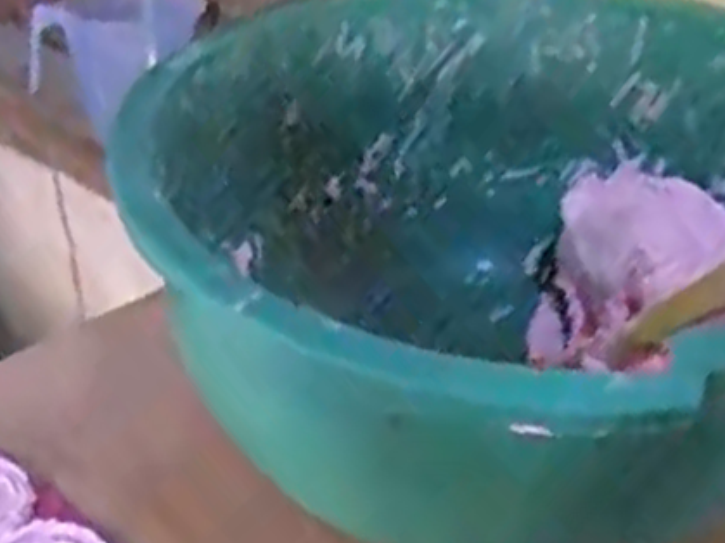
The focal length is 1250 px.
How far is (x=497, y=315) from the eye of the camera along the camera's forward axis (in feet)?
2.83

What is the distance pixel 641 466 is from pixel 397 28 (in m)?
0.43

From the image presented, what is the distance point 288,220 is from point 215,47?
0.14 metres

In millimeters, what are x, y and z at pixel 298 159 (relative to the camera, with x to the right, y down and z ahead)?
(-43, -75, 858)

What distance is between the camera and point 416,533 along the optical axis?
52.0 centimetres

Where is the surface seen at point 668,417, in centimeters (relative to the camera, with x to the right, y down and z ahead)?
(12.4, 5.9, 50.5)

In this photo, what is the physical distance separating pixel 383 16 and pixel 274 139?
0.361ft

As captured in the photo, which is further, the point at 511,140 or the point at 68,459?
the point at 511,140

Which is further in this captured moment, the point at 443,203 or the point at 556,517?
the point at 443,203

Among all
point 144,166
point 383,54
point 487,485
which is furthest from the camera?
point 383,54

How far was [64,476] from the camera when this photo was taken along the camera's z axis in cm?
76.6

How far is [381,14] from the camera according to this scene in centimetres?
85.0

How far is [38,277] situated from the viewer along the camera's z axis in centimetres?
155.9

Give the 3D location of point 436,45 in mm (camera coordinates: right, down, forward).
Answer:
(51, -154, 873)

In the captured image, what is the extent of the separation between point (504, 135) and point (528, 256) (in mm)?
88

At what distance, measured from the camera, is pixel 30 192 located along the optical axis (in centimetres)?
147.6

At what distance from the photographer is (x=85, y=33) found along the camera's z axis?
137.3 centimetres

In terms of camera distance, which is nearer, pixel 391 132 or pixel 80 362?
pixel 80 362

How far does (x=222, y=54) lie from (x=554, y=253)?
0.942 feet

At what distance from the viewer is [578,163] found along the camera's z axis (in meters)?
0.90

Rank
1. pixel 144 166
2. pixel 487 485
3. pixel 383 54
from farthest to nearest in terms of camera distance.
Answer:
pixel 383 54
pixel 144 166
pixel 487 485

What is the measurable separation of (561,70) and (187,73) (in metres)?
0.28

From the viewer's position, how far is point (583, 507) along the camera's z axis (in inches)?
20.13
